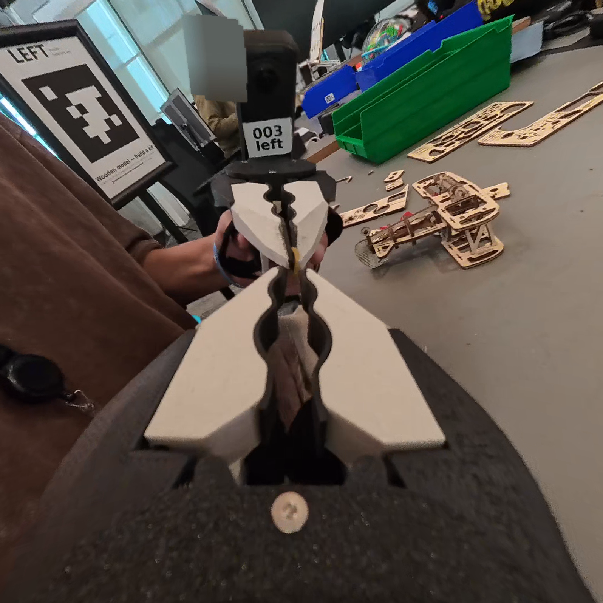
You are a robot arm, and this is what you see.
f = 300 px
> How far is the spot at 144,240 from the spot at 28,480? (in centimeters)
27.4 cm
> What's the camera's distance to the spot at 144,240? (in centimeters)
37.6 cm
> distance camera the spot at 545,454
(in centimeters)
16.2 cm
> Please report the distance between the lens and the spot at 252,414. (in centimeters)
7.0 cm
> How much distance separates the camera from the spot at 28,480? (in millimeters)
171 mm
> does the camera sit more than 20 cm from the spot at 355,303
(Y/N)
N
